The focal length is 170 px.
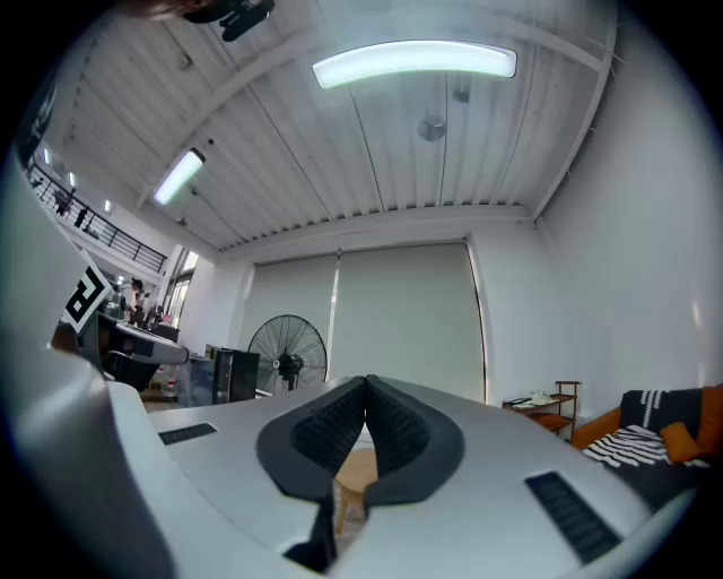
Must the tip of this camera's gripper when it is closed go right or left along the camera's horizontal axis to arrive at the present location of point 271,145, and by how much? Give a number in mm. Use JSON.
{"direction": "left", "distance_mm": 957}

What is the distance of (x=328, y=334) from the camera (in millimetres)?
2217

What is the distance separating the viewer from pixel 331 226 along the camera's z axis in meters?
2.498

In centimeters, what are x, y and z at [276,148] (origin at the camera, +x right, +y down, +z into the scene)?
(-92.5, -149.8, 142.9)

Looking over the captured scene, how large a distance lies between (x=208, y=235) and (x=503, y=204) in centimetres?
530.1

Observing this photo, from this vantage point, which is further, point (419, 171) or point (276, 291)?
point (276, 291)

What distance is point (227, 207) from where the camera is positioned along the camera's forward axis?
7.057ft

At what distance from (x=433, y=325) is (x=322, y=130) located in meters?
2.415

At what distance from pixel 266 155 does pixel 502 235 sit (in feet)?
10.126

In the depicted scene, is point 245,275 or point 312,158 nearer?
point 312,158

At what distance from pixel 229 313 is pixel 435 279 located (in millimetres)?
3480

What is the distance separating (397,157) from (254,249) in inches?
110.79

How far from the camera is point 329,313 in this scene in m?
2.328

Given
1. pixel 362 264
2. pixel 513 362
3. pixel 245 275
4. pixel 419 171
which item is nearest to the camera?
pixel 513 362

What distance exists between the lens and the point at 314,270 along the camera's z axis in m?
2.676

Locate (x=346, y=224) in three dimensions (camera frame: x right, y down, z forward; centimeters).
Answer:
(-23.3, -93.1, 243.5)

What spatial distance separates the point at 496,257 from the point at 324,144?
7.731 ft

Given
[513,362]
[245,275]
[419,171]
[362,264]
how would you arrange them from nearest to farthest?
1. [513,362]
2. [419,171]
3. [362,264]
4. [245,275]

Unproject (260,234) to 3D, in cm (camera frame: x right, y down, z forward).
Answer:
(-190.6, -99.1, 286.1)

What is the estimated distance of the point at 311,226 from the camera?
8.613 ft

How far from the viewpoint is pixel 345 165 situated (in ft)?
5.519

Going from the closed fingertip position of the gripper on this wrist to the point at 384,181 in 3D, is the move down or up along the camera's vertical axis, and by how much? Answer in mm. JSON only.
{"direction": "up", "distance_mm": 1336}

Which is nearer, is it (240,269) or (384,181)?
(384,181)

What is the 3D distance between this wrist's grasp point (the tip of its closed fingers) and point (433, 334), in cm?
203.1

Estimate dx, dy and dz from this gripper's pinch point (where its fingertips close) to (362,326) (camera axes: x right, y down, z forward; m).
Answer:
(0.008, 0.441, 2.032)

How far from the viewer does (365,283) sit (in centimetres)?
235.6

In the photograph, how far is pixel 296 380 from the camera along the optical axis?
52.35 inches
